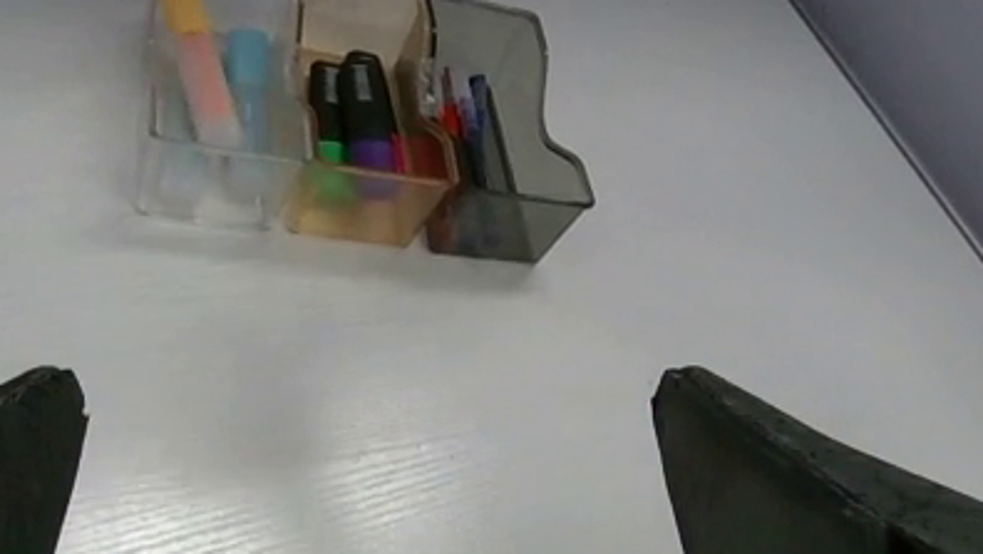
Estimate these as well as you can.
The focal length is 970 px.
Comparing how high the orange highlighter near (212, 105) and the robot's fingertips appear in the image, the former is higher.
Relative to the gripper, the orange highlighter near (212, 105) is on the left.
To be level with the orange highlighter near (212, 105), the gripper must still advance 33.2cm.
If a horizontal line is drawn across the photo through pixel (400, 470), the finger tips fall above it.
